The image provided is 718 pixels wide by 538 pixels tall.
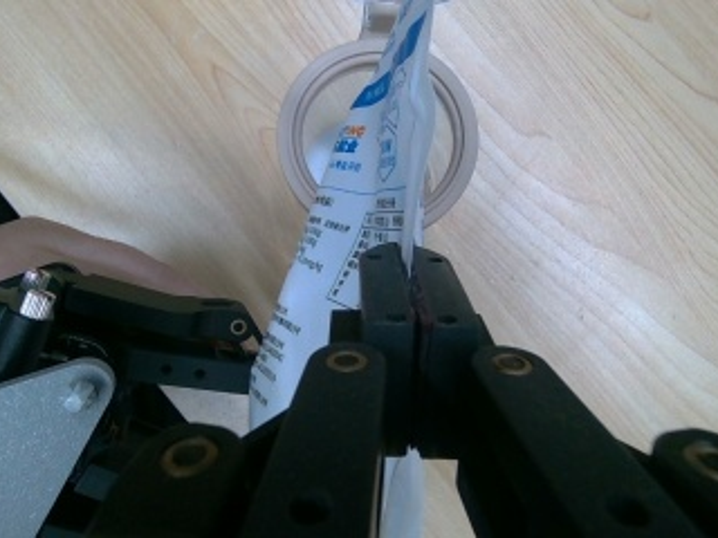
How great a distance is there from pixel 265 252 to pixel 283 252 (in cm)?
1.0

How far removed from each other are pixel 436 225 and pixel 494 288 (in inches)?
1.96

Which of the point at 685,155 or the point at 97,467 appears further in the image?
the point at 685,155

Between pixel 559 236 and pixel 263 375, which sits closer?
pixel 263 375

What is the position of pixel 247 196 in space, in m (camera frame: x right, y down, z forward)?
(-0.064, -0.042, 0.280)

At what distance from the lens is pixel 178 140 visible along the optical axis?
279 millimetres

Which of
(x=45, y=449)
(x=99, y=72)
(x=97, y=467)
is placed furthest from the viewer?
(x=99, y=72)

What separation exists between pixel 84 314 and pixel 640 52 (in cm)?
32.3

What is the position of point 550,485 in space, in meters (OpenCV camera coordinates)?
(0.020, 0.023, 0.051)

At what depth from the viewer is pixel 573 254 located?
285 mm

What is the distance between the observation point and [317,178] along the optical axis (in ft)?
0.64

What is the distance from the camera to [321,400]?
0.07 m

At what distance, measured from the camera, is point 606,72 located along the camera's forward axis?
288 mm

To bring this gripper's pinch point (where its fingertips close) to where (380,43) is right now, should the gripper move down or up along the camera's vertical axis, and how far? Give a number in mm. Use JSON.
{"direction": "up", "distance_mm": 94}

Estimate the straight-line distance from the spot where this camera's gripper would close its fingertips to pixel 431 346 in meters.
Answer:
0.03

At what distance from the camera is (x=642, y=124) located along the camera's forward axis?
288 mm

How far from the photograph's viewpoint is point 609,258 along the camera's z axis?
0.939 feet

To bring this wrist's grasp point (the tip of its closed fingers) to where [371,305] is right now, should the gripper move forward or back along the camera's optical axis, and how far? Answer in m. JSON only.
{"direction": "back", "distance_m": 0.026}

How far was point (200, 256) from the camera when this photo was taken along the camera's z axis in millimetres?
279

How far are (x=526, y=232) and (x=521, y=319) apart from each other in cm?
5.1

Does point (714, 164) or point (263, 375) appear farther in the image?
point (714, 164)

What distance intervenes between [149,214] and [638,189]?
28.6 cm

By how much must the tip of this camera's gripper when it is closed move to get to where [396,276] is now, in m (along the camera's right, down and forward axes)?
(-0.002, -0.005, -0.013)

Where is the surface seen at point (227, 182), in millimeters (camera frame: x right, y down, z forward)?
(-75, -49, 280)

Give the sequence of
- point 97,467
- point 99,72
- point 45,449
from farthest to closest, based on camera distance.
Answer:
point 99,72, point 97,467, point 45,449

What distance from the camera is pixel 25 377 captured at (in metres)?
0.10

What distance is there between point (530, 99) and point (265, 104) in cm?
15.5
